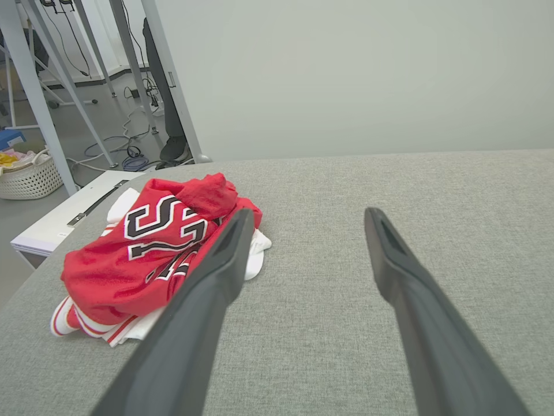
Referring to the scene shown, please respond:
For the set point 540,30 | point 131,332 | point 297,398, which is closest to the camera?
point 297,398

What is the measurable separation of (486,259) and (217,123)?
62.0cm

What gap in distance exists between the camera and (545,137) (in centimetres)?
58.5

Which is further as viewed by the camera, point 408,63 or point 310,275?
point 408,63

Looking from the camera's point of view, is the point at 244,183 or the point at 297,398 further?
the point at 244,183

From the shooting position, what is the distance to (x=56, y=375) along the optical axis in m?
0.234

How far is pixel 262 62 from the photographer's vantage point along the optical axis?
23.04 inches

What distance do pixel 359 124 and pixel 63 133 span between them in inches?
76.86

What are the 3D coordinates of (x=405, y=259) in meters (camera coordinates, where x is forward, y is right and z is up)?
(0.079, 0.037, -0.015)

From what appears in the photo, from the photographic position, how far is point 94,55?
2.309 m

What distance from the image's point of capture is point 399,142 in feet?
2.137

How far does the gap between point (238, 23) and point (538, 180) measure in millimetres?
571

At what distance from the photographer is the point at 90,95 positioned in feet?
7.648

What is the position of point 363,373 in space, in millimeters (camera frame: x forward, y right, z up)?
(199, 62, -119)

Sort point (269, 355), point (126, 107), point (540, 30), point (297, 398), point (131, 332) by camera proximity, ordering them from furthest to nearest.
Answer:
1. point (126, 107)
2. point (540, 30)
3. point (131, 332)
4. point (269, 355)
5. point (297, 398)

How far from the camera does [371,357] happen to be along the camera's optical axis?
0.205 meters

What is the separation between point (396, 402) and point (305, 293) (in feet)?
0.339

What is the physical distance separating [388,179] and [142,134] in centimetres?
156.6

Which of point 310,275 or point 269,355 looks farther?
point 310,275

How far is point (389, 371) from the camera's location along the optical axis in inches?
7.76

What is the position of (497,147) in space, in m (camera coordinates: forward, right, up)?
(0.619, 0.525, 0.143)

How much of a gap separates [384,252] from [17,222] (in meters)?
1.394

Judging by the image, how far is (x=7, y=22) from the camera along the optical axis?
74.3cm
